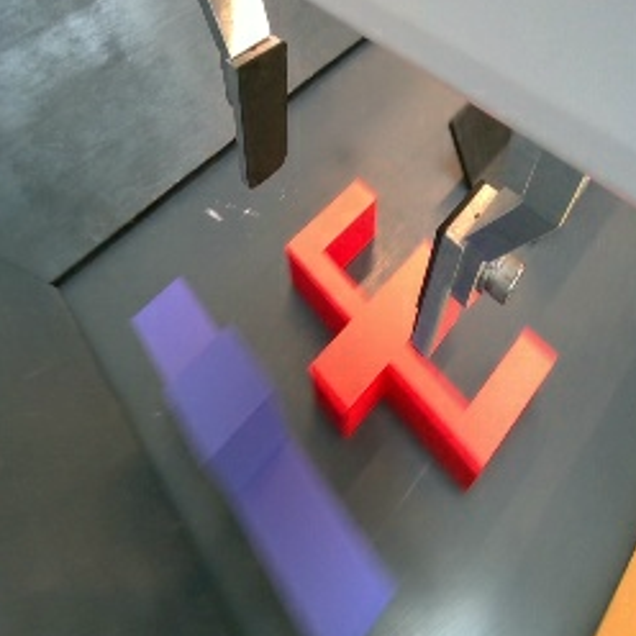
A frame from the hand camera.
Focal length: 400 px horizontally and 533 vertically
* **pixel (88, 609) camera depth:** 0.17 m
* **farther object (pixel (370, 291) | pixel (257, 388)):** pixel (370, 291)
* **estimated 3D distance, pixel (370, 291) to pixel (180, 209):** 0.17 m
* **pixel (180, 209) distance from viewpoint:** 0.34 m
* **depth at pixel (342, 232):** 0.27 m
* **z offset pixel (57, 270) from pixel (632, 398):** 0.06 m
